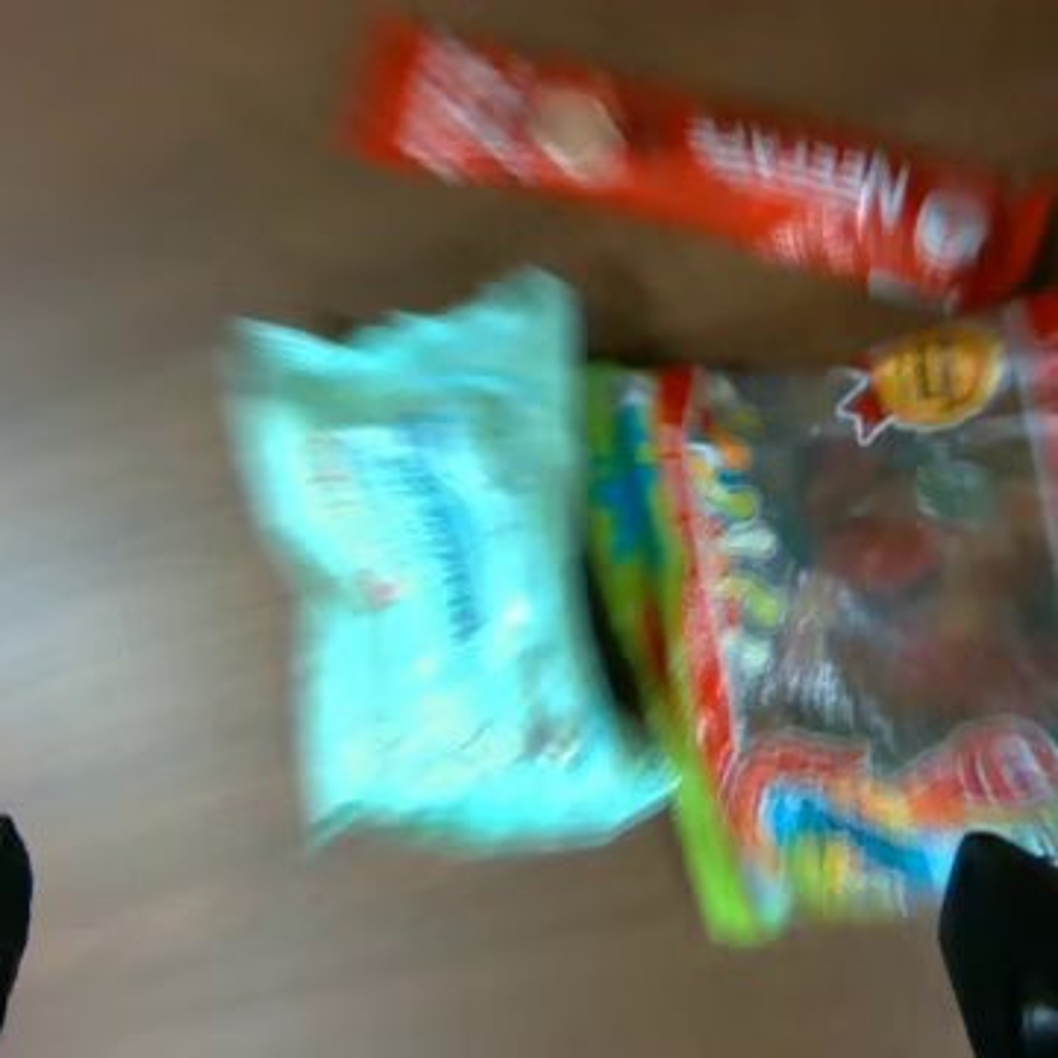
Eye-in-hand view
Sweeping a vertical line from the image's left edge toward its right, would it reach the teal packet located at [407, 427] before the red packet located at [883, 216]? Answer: yes
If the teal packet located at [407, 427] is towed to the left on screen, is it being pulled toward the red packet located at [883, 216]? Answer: no
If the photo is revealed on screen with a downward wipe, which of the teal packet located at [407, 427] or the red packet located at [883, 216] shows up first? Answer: the red packet
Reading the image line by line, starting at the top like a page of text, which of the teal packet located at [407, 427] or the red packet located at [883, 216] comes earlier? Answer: the red packet
